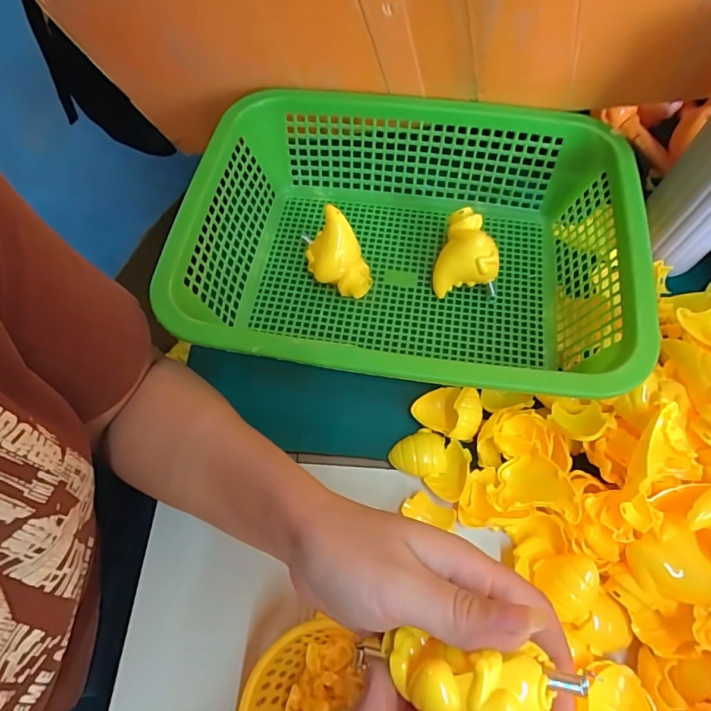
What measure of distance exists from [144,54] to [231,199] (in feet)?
0.494

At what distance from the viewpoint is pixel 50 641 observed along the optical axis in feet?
0.842

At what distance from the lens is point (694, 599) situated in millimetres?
273

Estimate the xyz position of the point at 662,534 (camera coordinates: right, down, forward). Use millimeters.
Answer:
(192, 112, 285)

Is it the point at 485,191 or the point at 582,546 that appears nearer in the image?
the point at 582,546

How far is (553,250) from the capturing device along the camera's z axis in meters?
0.435

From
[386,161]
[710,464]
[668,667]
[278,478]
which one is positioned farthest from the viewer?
[386,161]

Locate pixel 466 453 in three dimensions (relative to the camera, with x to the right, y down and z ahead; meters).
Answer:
(0.084, 0.074, 0.344)

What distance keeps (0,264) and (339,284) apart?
0.248 metres

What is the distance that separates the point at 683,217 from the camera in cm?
35.8

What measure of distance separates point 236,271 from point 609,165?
32.6 cm

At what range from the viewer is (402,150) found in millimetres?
432

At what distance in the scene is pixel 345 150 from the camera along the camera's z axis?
0.440 metres

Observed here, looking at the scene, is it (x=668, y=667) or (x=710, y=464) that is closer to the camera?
(x=668, y=667)

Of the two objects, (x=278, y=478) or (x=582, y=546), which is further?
(x=582, y=546)

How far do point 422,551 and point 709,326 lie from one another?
311mm

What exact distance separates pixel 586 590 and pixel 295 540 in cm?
20.4

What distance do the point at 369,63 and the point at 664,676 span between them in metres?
0.495

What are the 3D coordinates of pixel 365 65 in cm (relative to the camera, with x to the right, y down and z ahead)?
(0.9, -25.5, 39.9)

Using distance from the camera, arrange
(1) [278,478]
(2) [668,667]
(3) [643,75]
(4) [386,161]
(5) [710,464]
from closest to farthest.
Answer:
(1) [278,478] → (2) [668,667] → (5) [710,464] → (3) [643,75] → (4) [386,161]

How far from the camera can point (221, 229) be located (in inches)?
15.34

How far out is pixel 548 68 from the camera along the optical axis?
45.0 centimetres

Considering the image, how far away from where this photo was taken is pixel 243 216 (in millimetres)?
421
